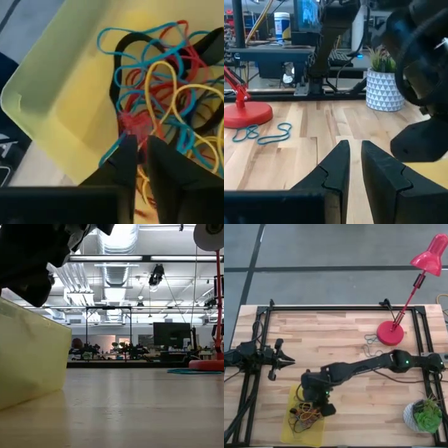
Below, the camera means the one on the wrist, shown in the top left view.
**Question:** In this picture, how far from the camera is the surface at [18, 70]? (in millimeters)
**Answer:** around 208 millimetres

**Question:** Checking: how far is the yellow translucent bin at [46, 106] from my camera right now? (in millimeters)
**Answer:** around 260 millimetres

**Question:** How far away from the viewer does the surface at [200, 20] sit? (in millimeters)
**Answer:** around 210 millimetres

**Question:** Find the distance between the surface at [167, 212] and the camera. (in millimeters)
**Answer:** around 70 millimetres

